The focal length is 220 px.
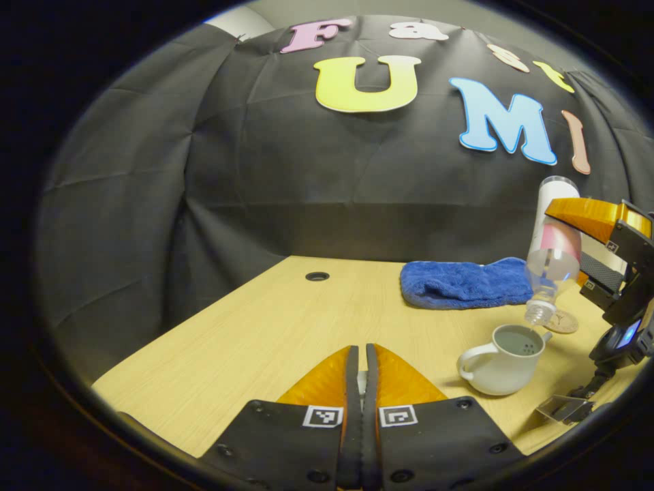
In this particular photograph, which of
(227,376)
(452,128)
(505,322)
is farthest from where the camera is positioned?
(452,128)

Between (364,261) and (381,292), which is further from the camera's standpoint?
(364,261)

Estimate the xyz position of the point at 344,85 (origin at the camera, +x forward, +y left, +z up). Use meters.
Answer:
(0.492, -0.026, 0.549)

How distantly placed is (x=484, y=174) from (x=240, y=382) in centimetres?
72.7

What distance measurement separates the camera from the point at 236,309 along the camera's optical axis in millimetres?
359

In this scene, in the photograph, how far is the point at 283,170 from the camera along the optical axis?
0.587 m

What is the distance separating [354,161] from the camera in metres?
0.552

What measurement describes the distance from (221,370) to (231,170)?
61.5cm

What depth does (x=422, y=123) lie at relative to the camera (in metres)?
0.483

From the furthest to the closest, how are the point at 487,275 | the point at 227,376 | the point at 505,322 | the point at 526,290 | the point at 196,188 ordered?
the point at 196,188, the point at 487,275, the point at 526,290, the point at 505,322, the point at 227,376

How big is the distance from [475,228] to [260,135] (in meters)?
0.703

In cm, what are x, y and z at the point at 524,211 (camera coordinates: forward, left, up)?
(44.4, -57.7, 12.5)

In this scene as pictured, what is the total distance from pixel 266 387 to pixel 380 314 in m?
0.230

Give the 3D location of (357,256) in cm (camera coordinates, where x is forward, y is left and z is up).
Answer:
(63.2, -8.8, -3.5)

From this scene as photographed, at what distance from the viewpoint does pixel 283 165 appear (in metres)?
0.583

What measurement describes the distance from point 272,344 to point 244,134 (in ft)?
2.125

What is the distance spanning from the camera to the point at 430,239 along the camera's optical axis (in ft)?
1.831

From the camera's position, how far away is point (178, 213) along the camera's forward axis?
0.624 m

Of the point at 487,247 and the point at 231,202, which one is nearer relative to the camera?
the point at 487,247

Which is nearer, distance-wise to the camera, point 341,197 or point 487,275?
point 487,275

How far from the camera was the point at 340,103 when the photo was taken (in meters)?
0.505

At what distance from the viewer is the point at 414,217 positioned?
55.4 cm

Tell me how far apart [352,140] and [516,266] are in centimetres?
58.0
